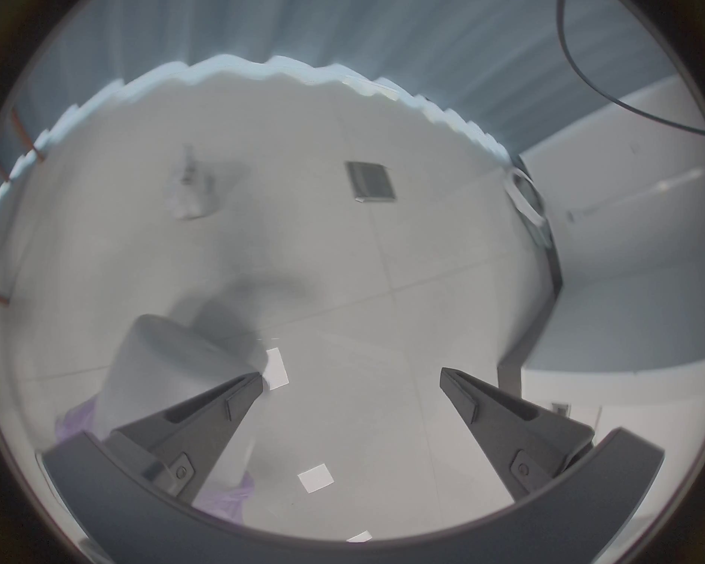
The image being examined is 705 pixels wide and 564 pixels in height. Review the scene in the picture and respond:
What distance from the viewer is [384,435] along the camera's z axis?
345mm

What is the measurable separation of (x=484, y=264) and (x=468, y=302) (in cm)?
17.5

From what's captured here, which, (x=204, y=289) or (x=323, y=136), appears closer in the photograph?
(x=204, y=289)

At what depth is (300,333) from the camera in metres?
0.322

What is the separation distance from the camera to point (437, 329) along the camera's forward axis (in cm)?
44.6

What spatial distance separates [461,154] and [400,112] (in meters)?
0.328

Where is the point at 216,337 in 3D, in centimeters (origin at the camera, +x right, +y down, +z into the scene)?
(-21.9, 8.9, 26.6)

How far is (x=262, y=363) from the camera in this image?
28.8 cm

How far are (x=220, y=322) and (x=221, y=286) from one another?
2.31 inches

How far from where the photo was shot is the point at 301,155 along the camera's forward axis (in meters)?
0.379

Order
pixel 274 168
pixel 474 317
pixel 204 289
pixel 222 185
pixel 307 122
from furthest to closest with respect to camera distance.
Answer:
pixel 474 317 → pixel 307 122 → pixel 274 168 → pixel 222 185 → pixel 204 289

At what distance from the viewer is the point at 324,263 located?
361mm

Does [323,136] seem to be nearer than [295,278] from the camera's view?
No

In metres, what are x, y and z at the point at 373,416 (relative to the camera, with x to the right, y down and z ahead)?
(0.042, 0.274, 0.344)

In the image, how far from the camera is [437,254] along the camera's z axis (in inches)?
19.17

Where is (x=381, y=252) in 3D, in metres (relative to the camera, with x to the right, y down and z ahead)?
(0.063, -0.065, 0.416)

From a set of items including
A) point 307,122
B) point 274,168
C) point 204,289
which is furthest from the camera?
point 307,122

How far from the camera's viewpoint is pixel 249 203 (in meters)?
0.321

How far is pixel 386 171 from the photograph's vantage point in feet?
1.536

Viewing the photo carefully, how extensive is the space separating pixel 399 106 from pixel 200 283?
86.7cm

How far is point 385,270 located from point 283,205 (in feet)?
0.812

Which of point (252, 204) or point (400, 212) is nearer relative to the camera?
point (252, 204)

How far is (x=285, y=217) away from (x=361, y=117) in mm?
428
